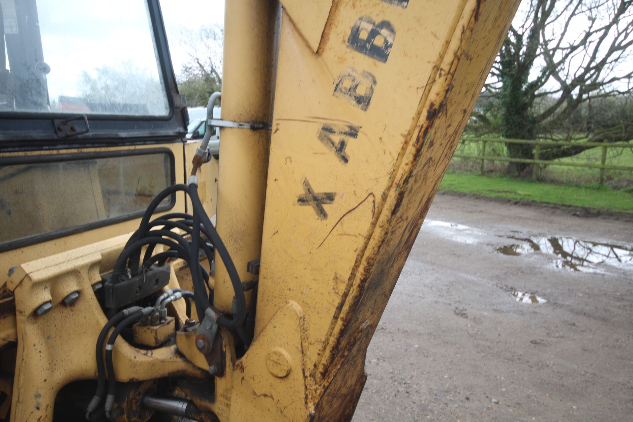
[request] What's the camera's distance to the metal rod near [170, 406]?
[reply] 2.03 meters.
[request] Please estimate how far the metal bracket near [240, 125] lies from the metal rod near [170, 406].
[reply] 0.87 meters.
[request] Estimate depth: the metal pipe near [208, 127].
[reply] 1.90 meters.
[request] How far into the scene is the hydraulic hose near [225, 259], counting from the camera?
[reply] 1.82 meters.
[request] In this picture, how far from the camera is the metal bracket near [240, 125]?
[reply] 1.83 meters.
[request] What depth would a depth sensor at the camera report for the spot at pixel [421, 118]?
[reply] 1.53 meters.
[request] I want to know how far the spot at pixel [251, 234] is from the metal pipe near [208, 127].
[reply] 0.32 meters.
[request] Estimate depth: the spot at pixel [251, 234].
[reply] 1.88 meters.
